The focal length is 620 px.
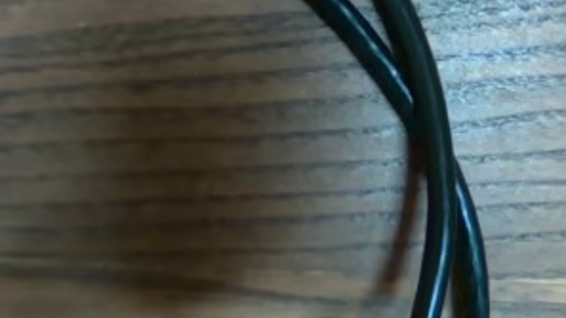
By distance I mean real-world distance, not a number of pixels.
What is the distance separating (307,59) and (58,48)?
1.75 inches

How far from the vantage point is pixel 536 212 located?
11.5 cm

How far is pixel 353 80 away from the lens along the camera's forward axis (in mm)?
114

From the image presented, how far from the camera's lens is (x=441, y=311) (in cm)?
11.5

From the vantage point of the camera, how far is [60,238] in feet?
0.389

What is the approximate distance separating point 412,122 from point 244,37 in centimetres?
3.4

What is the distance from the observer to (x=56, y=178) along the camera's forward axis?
0.386 feet

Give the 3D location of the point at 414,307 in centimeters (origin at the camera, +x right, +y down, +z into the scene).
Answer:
(2.5, 2.9, 11.6)

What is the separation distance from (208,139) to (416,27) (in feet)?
0.141

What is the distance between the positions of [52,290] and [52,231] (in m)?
0.011

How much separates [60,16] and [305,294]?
0.067m

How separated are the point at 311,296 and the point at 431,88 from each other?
4.5 centimetres

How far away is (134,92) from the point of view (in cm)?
11.6

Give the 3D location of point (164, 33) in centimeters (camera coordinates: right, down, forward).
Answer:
(-2.1, -2.3, 11.5)

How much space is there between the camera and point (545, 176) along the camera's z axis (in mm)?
115

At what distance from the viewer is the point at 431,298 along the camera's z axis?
0.114 m

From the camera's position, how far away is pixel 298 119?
0.378 feet

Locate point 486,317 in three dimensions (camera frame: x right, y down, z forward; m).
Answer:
(0.040, 0.031, 0.116)
